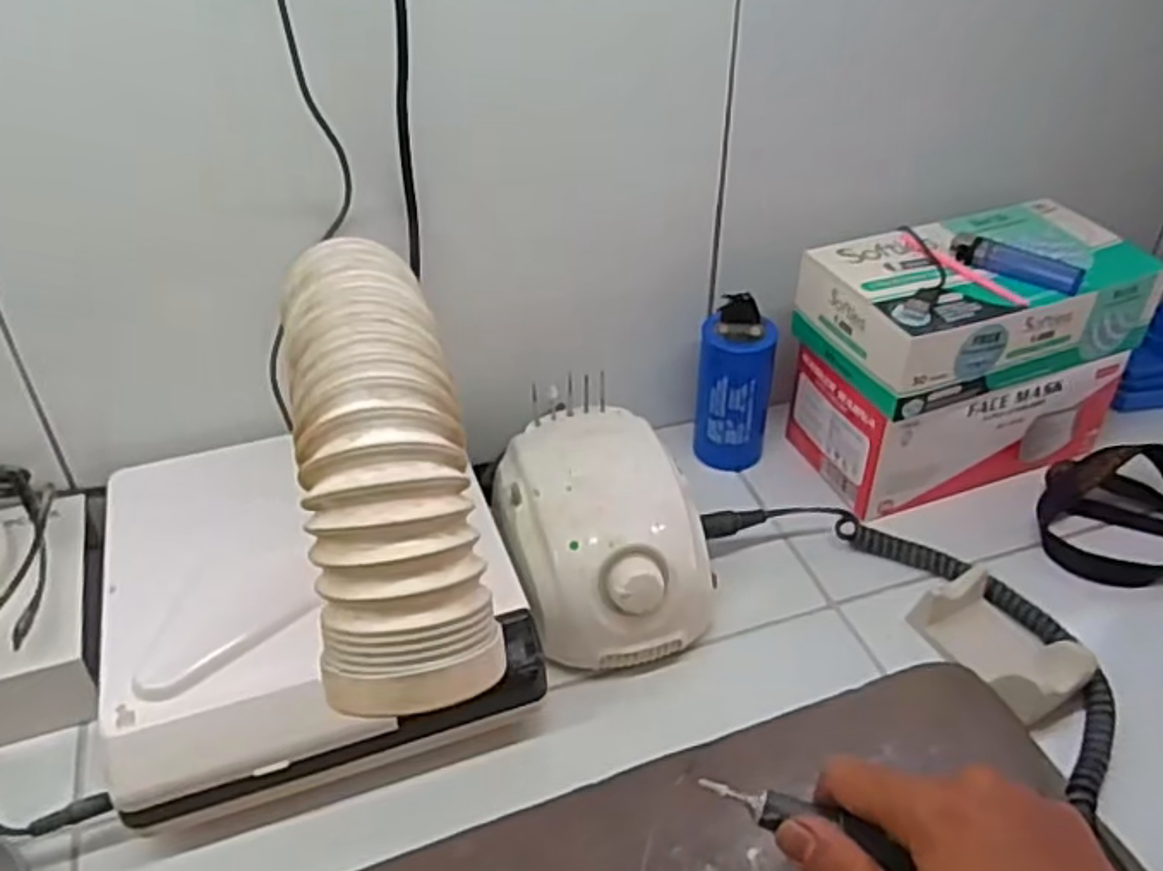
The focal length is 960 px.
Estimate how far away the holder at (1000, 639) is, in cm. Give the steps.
Endpoints: (937, 585), (1072, 699)
Actual size ≈ 9.8 cm
Size in the image = √((1072 - 937)² + (699 - 585)²) = 177 px
Depth = focal length × actual size / size in the image = 960 × 9.8 / 177 = 53.2 cm
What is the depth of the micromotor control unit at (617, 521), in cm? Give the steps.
Endpoints: (559, 410), (650, 661)
Actual size ≈ 15.2 cm
Size in the image = √((650 - 559)² + (661 - 410)²) = 267 px
Depth = focal length × actual size / size in the image = 960 × 15.2 / 267 = 54.7 cm
